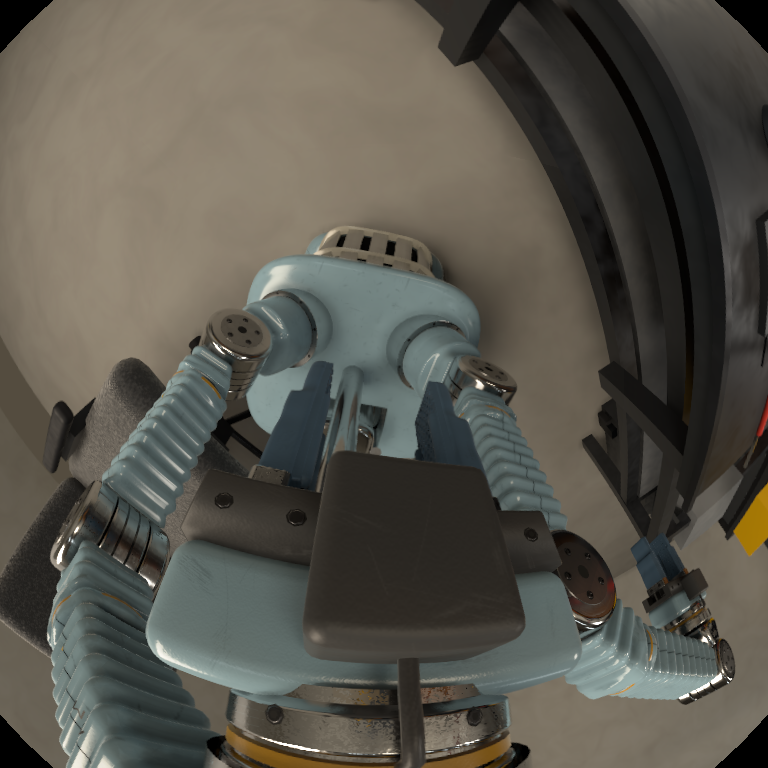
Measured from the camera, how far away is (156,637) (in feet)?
0.10

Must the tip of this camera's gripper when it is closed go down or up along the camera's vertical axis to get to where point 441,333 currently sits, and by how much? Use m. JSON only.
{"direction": "up", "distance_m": 0.097}

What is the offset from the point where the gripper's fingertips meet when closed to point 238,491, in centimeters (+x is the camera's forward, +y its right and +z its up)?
(-9.4, -3.1, -2.0)

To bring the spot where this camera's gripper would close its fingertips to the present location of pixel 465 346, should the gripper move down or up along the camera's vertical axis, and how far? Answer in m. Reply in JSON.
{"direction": "up", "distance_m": 0.071}

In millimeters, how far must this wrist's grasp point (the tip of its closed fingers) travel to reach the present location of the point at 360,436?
507

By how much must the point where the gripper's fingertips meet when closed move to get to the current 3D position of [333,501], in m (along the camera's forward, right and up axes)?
(-0.113, -0.004, -0.013)

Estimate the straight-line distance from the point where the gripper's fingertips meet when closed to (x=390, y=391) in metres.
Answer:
0.52

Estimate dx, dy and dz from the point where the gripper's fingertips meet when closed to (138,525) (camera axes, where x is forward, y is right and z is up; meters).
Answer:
(0.022, -0.205, -0.115)

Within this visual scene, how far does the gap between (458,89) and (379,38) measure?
0.35 m

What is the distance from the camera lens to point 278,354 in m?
0.50

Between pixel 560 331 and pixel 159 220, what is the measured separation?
1729 mm

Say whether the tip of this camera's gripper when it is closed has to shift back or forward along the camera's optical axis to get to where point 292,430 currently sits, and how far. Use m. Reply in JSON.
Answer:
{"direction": "back", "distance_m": 0.058}

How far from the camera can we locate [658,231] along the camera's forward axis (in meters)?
0.29

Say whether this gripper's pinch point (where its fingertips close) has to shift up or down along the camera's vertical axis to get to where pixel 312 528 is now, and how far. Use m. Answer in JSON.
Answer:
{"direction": "down", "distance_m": 0.027}

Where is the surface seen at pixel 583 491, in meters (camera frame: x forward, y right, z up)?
(1.667, 1.345, -0.725)

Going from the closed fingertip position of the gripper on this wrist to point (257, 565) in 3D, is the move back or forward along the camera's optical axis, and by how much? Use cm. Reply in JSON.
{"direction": "back", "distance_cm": 10.8}

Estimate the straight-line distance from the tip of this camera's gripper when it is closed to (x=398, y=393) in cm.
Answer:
52.7

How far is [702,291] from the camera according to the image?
0.20 meters

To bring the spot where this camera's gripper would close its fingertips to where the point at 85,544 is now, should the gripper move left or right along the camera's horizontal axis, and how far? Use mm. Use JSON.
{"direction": "left", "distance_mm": 209}

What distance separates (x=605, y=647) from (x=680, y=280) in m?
0.50
